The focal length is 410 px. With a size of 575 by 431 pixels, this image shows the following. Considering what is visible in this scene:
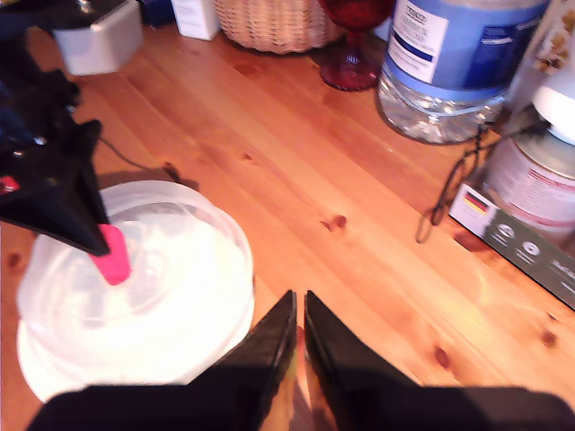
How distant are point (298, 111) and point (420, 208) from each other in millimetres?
217

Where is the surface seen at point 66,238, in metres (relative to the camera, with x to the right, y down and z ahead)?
(-0.148, 0.015, 0.270)

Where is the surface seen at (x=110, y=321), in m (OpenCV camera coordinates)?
(-0.156, 0.091, 0.350)

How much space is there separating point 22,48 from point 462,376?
1.288 feet

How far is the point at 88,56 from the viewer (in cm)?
20.0

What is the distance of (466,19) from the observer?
0.388 meters

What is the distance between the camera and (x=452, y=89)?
1.478 ft

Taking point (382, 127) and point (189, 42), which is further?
point (189, 42)

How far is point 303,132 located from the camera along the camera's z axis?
53.7 centimetres

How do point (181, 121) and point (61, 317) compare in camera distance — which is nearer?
point (61, 317)

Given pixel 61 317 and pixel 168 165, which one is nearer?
pixel 61 317

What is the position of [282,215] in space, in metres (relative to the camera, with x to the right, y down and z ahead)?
(-0.011, 0.000, 0.454)

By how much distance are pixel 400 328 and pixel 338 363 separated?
1.013 feet

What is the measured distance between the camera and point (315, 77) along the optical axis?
612 millimetres

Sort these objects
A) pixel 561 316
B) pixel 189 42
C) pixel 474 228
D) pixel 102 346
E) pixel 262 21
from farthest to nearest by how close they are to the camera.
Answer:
pixel 189 42 > pixel 262 21 > pixel 474 228 > pixel 561 316 > pixel 102 346

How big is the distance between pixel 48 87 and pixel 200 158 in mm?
265

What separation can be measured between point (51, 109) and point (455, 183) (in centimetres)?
41.2

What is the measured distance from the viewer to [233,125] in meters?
0.546

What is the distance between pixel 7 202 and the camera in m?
0.231

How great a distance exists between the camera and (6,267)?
1.346 ft

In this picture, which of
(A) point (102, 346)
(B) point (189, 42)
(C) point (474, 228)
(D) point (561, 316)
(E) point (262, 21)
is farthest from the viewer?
(B) point (189, 42)

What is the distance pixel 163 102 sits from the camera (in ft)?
1.883

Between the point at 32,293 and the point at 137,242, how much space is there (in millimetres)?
94
